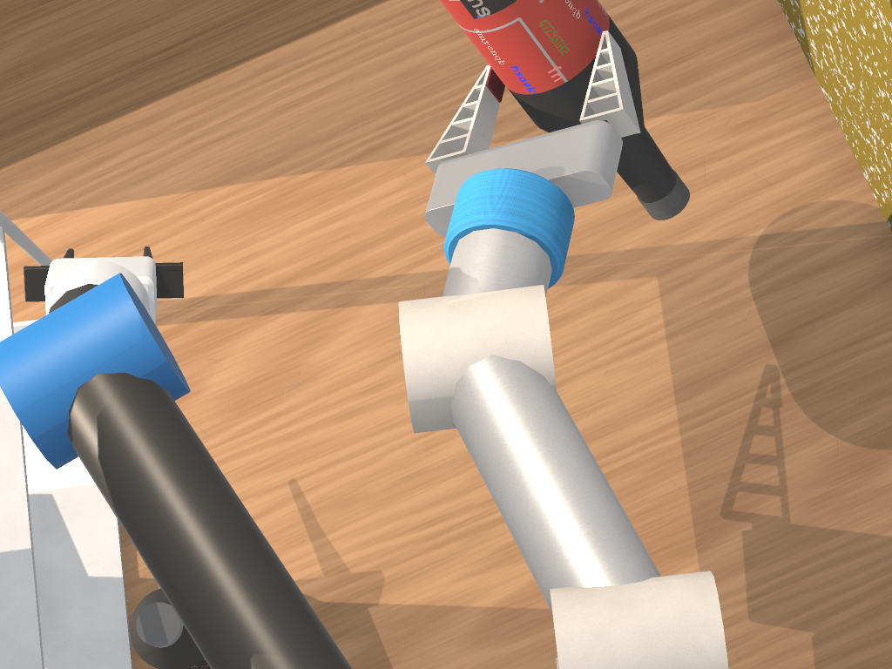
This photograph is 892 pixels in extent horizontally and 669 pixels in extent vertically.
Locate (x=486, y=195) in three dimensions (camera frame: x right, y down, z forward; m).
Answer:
(0.023, -0.078, 1.292)

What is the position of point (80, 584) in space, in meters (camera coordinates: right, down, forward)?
(-0.275, 0.188, 1.730)

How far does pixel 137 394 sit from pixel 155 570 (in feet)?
0.321

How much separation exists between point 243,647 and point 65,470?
645 mm

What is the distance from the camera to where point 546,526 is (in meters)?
1.156

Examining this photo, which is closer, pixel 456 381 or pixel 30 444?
pixel 456 381

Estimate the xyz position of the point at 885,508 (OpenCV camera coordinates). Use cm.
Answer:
(32.8, 13.0, 171.6)

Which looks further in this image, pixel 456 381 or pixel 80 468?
pixel 80 468

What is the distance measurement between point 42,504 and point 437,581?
1.002ft

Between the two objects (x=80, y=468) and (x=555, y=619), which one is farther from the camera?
(x=80, y=468)

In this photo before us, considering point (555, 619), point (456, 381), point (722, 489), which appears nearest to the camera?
point (555, 619)

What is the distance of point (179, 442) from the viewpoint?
120.2 cm

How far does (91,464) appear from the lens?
1.213m

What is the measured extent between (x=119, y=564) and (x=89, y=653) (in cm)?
7.0

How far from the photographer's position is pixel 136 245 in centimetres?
178.1

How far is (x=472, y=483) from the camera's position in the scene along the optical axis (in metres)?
1.735

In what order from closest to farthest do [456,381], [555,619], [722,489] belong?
[555,619], [456,381], [722,489]

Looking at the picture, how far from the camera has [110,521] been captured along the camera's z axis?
1738 millimetres

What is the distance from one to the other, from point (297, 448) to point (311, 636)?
61.4 centimetres

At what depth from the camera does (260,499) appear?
1741 millimetres

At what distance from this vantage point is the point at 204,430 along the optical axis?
175.2 centimetres

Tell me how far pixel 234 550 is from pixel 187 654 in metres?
0.452

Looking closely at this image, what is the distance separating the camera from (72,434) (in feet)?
4.016
